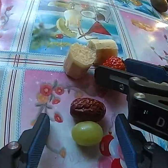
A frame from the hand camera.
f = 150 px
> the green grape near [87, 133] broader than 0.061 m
no
